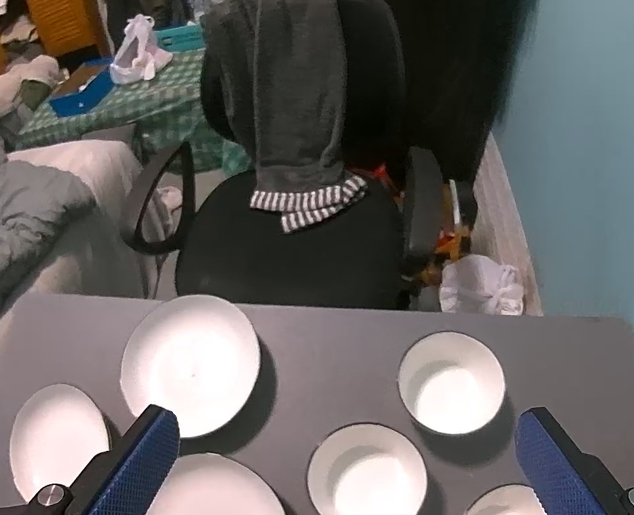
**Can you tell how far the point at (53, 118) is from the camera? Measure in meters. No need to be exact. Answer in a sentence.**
In camera coordinates, the point at (53, 118) has a depth of 1.48 metres.

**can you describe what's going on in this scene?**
several white dishes, both plates and bowls, are spread out on a grey table with two blue gripper fingers reaching in from the bottom. behind the table there's a black office chair, with a bed to the left and a light blue wall to the right. the background is a bit cluttered with bags and other household stuff.

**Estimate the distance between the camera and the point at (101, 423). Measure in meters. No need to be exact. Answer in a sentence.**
The image puts the point at (101, 423) at a depth of 0.39 metres.

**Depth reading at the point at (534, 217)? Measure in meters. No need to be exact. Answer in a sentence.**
Measured from the camera, the point at (534, 217) is 0.81 metres away.

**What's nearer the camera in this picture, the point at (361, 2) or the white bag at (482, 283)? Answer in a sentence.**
Of the point at (361, 2) and the white bag at (482, 283), the shallower in depth is the point at (361, 2).

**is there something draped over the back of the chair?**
yes, a long piece of grey fabric is hanging over it.

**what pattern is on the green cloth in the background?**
it has a green and white checked pattern.

